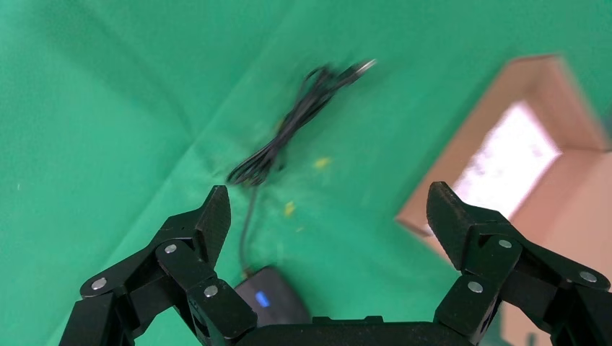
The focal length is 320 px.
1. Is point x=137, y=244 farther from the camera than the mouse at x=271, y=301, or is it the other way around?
The mouse at x=271, y=301
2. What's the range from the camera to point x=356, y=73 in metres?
About 0.31 m
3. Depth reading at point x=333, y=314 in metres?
About 0.38 m
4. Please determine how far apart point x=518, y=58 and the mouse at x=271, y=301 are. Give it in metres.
About 0.40 m
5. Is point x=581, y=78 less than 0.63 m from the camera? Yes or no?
Yes
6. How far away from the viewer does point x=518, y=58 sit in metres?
About 0.38 m
